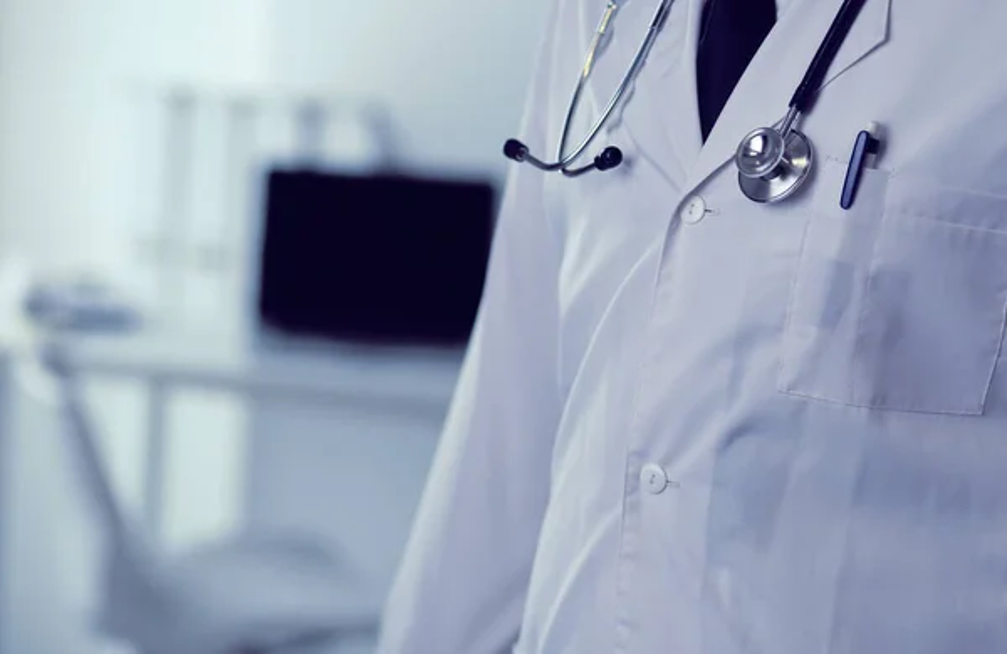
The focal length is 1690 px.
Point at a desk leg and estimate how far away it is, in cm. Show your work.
Location: (155, 458)
Opposite edges: (153, 537), (158, 378)
Size in the image = √((158 − 153)² + (537 − 378)²) = 159 px
Physical size ≈ 34.5 cm
Distance from the camera = focal length × physical size / size in the image = 1690 × 34.5 / 159 = 366.7 cm
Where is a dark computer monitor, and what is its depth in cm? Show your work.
Location: (375, 255)
Opposite edges: (262, 255), (487, 257)
Size in the image = √((487 − 262)² + (257 − 255)²) = 225 px
Physical size ≈ 44.0 cm
Distance from the camera = focal length × physical size / size in the image = 1690 × 44.0 / 225 = 330.5 cm
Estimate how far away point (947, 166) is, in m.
1.549
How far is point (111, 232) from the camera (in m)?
3.711
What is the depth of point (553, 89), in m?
1.845
